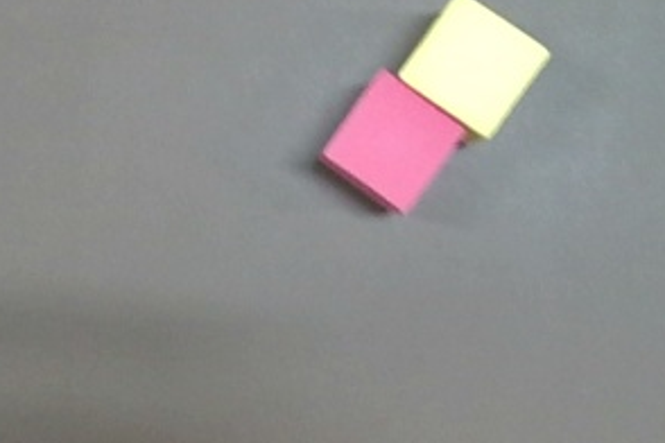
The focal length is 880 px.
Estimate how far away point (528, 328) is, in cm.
56.8
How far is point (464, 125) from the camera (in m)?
0.50
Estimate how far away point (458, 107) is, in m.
0.50
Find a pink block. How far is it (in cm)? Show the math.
Pixel: (394, 143)
Opposite edges: (358, 189), (424, 100)
Apparent span = √((424 - 358)² + (189 - 100)²) = 111 px
Actual span ≈ 6.3 cm
Depth = focal length × actual span / apparent span = 880 × 6.3 / 111 = 49.9 cm
